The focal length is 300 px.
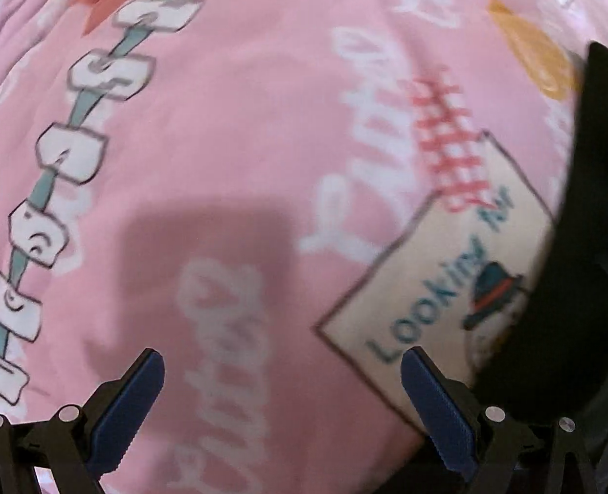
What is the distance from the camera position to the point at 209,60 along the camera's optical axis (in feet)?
0.564

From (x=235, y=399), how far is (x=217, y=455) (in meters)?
0.046

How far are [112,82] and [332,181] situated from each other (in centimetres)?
18.0

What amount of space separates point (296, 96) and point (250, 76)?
3.5 centimetres

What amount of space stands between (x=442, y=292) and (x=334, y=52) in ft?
0.537

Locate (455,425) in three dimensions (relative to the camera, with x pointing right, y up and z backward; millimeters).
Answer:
(45, -50, -67)

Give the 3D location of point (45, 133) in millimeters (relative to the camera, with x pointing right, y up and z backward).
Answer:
(-205, 98, -161)

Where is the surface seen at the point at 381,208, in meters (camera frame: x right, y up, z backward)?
(0.044, 0.022, -0.164)

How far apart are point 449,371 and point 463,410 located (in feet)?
0.330

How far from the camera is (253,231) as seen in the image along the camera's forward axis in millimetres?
160

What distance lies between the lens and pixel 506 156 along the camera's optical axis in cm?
16.6

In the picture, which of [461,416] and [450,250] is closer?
[461,416]

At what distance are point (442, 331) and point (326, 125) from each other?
0.138 m

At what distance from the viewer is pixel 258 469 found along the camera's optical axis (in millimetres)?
150

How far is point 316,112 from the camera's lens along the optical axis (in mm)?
167

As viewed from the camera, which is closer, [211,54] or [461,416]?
[461,416]

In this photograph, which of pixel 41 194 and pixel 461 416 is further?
pixel 41 194

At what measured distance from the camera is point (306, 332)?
0.157 m

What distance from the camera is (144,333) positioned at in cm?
15.2

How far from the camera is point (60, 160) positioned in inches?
6.39

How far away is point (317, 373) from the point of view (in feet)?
0.507
